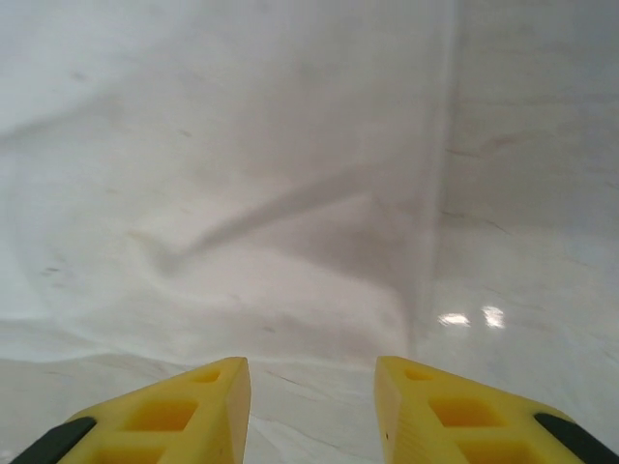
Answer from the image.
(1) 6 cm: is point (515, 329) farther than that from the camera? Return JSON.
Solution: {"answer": true}
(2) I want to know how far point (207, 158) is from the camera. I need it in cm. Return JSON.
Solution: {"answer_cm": 14.0}
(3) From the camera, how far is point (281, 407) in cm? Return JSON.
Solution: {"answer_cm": 16.9}
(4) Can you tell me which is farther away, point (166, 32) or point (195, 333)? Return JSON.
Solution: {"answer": "point (195, 333)"}
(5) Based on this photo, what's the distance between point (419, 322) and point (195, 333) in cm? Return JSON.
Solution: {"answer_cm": 9.4}
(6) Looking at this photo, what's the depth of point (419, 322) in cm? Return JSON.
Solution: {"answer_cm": 14.2}
